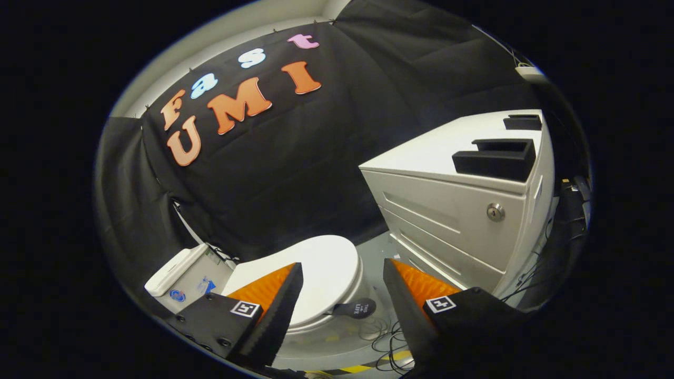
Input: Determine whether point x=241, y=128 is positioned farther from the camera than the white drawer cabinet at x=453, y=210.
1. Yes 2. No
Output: 1
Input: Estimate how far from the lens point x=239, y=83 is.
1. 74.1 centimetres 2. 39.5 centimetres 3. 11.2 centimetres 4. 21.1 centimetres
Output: 1
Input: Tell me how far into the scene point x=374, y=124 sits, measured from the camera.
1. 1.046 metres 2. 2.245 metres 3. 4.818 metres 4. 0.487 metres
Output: 1
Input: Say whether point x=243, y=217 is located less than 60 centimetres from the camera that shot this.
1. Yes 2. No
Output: 2
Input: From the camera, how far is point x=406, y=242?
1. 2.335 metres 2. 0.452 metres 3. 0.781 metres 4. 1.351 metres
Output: 2
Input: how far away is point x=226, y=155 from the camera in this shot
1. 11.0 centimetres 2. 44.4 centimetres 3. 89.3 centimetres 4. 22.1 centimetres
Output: 3
